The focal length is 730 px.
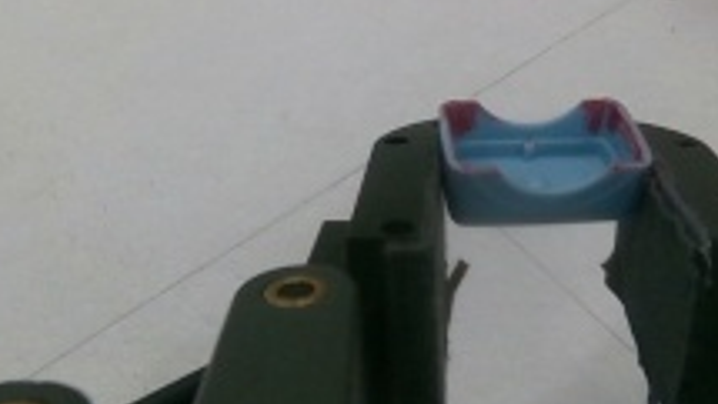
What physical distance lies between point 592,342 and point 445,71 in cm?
9.0

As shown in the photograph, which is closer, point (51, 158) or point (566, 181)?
point (566, 181)

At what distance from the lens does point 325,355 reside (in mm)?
69

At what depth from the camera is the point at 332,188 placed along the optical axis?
182 mm

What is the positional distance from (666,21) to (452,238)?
0.096 m

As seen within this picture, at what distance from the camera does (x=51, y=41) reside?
235 mm

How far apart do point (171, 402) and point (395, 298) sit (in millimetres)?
25

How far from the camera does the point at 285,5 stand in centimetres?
23.0

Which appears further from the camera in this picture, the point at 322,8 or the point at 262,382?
the point at 322,8

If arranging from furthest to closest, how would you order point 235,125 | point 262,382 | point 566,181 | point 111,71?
1. point 111,71
2. point 235,125
3. point 566,181
4. point 262,382

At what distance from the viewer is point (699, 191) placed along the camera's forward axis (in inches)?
3.42

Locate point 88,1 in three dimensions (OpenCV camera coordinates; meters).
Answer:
(-0.082, -0.061, 0.245)

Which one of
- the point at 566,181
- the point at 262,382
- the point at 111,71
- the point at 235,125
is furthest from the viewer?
the point at 111,71

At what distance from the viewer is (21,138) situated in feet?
0.689

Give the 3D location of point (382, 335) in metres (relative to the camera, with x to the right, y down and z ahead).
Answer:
(0.003, 0.015, 0.083)

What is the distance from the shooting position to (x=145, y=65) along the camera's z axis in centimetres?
22.2

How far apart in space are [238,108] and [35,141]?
2.11 inches

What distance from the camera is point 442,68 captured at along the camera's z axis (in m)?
0.203

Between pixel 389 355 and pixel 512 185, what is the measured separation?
32mm

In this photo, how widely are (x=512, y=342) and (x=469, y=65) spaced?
0.284 ft

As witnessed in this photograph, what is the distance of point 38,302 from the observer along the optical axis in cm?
17.5

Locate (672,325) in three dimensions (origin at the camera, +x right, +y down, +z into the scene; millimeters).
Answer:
(39, 15, 84)

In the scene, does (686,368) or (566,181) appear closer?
(686,368)
